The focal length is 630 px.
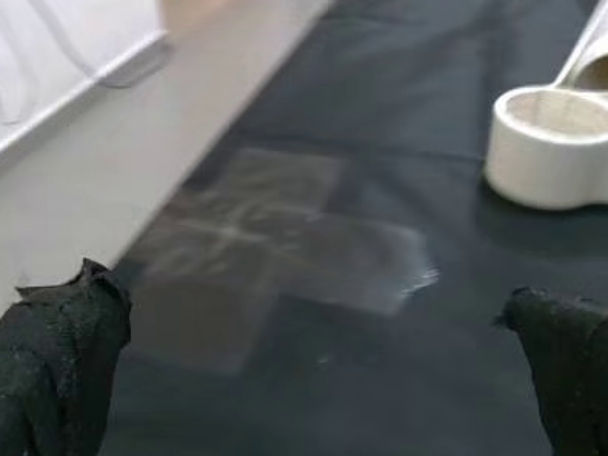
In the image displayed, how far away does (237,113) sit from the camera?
1.212ft

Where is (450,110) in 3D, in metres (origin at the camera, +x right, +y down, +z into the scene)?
(0.085, -0.069, 0.368)

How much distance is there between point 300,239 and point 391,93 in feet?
0.52

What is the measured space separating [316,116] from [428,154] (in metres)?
0.07

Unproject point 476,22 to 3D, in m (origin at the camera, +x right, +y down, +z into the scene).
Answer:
(0.134, -0.160, 0.487)

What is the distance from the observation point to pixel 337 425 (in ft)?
0.64

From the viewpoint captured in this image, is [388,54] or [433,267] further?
[388,54]

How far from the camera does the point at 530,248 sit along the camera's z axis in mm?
267

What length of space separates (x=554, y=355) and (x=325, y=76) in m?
0.34

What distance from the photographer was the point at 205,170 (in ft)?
1.04

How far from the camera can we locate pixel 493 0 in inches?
20.75

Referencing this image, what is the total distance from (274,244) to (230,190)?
4.9 cm

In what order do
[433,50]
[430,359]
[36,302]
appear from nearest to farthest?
[36,302], [430,359], [433,50]

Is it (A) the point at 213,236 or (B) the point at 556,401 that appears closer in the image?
(B) the point at 556,401

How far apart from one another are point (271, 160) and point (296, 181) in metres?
0.02

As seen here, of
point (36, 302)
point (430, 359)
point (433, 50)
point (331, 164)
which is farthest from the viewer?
point (433, 50)

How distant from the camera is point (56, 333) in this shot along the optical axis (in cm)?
7.5

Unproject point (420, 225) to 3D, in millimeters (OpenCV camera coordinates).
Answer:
(52, -1, 280)

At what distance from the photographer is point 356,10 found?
19.90 inches

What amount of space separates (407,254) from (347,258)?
0.083 ft

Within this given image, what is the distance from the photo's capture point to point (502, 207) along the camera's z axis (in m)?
0.29

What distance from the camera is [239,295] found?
9.53 inches

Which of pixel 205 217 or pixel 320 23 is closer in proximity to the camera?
pixel 205 217
